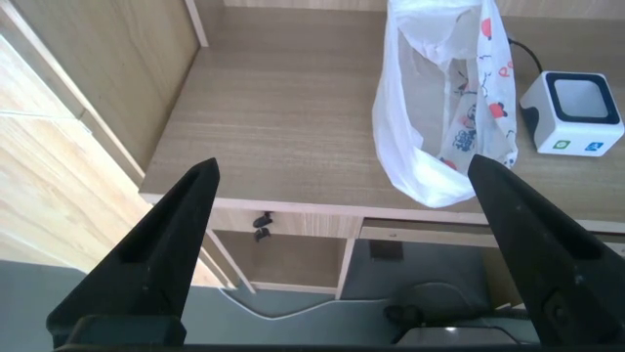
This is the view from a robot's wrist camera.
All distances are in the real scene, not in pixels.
Measure the spot at [399, 91] to the spot at [503, 110], straight line. 16.9 cm
What's the z-distance of the spot at [391, 160] from the camera? 40.6 cm
What's the spatial distance between the spot at [492, 123] and the bag @ [444, 98]? 10.8 cm
In the actual world, the spot at [553, 300] is how far from the spot at [391, 160]? 33.0 cm
Kindly provide the distance between the spot at [35, 125] and the spot at [126, 113]. 9.6 cm
Checking: how far is the spot at [35, 125] from my camera right now? 39.0 cm
Which is closer to the camera if you compare the spot at [492, 123] and the bag @ [444, 98]? the spot at [492, 123]
Which is closer: the spot at [503, 110], the spot at [399, 91]? the spot at [399, 91]
